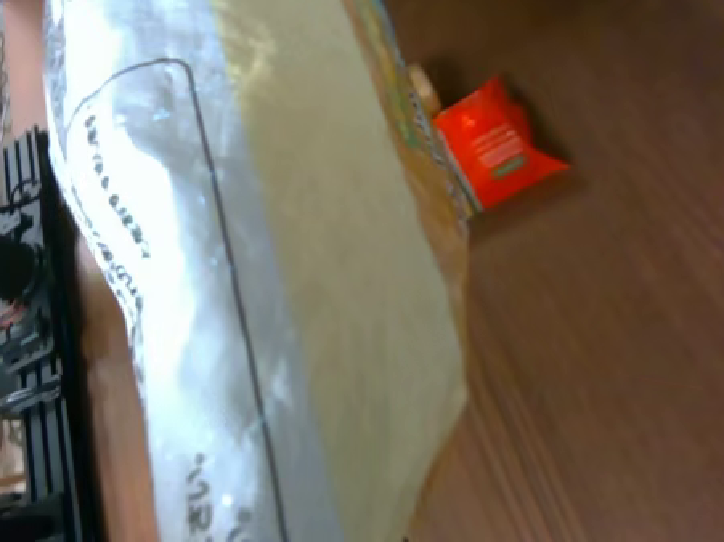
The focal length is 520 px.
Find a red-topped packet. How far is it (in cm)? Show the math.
Location: (482, 125)
Endpoints: (466, 98), (524, 187)
Size in the image = √((524 − 466)² + (187 − 98)²) = 106 px
Physical size ≈ 7.5 cm
Depth = focal length × physical size ÷ size in the image = 520 × 7.5 ÷ 106 = 36.8 cm
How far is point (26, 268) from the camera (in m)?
0.510
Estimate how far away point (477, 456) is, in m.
0.337
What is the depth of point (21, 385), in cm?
49.2
